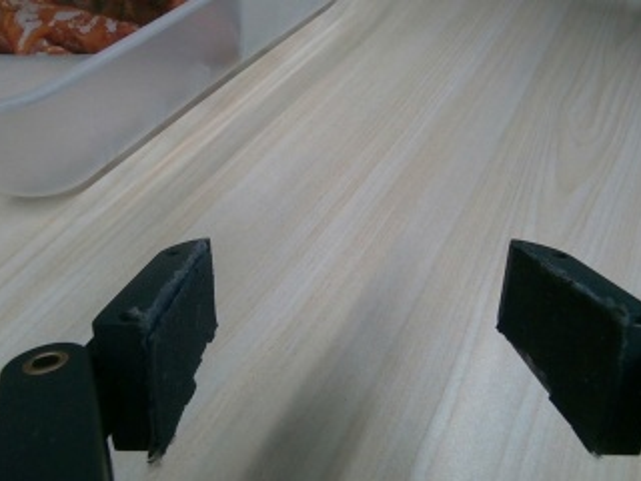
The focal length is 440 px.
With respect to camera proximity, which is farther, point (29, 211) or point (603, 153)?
point (603, 153)

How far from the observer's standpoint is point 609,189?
0.206 meters

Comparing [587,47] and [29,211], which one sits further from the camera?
[587,47]

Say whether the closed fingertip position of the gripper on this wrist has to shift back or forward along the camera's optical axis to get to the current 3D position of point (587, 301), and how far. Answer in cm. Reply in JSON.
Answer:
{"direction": "back", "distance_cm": 4.1}

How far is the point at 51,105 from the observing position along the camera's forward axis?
116mm

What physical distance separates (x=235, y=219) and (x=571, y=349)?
4.66 inches

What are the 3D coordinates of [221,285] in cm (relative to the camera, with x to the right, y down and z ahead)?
(-3.4, 1.5, 14.8)

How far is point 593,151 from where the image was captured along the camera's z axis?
0.219 meters

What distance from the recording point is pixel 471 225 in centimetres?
18.0

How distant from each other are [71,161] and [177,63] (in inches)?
1.92

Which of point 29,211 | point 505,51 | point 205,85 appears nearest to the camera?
point 29,211

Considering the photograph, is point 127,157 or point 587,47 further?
point 587,47

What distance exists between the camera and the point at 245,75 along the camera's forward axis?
8.03 inches

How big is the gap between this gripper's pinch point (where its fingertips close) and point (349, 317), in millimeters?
41

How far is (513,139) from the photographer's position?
0.697 feet

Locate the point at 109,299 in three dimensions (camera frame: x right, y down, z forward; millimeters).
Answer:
(-68, 19, 140)

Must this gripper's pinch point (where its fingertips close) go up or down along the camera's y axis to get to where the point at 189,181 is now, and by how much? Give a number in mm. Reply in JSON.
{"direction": "up", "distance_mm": 30}

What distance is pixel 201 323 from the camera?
0.288 ft

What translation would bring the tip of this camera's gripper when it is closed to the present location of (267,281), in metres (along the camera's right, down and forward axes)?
(-0.028, 0.007, 0.039)

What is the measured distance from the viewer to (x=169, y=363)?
0.072m

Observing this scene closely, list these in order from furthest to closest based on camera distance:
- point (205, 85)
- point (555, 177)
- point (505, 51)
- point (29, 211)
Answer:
point (505, 51) > point (555, 177) > point (205, 85) > point (29, 211)

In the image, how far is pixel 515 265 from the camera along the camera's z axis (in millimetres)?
92

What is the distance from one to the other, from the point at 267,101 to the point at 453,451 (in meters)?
0.158

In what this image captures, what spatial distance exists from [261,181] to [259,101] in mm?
46

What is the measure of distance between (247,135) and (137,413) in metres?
0.138

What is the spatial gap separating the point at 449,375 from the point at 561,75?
20.0cm

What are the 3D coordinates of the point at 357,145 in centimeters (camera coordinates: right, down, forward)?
(1.6, -4.2, 19.3)
